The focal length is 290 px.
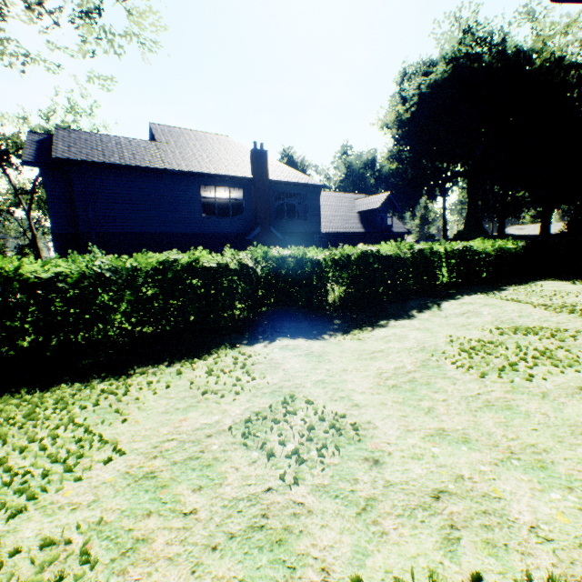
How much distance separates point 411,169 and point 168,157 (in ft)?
137

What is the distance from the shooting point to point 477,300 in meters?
11.6

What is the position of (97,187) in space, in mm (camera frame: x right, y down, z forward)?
(-9847, -5259, 14828)

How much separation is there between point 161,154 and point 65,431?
17.3 metres

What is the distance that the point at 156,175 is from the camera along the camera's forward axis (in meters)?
16.2

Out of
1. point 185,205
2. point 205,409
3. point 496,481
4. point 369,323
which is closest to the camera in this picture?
point 496,481

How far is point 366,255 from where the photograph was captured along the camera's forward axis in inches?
450

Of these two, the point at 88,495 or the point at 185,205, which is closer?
the point at 88,495

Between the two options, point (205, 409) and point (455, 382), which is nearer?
point (205, 409)

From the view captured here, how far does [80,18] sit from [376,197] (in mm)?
23135

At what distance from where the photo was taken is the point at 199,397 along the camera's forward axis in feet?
15.6

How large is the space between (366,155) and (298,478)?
73.4 metres

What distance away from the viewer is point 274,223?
66.5 ft

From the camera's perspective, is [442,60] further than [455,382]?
Yes

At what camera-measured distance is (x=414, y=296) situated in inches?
521

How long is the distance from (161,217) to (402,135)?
4350cm

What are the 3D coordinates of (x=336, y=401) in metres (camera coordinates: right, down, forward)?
(0.70, 1.69, 4.46)

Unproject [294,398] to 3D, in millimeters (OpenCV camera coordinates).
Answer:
(50, 1691, 4566)

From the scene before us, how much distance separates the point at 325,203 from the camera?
26344 mm

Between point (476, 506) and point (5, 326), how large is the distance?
8.94 m

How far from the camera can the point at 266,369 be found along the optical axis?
5.77m

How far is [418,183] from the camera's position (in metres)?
49.5

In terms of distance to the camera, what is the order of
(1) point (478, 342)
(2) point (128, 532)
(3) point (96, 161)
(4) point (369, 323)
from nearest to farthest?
(2) point (128, 532) → (1) point (478, 342) → (4) point (369, 323) → (3) point (96, 161)
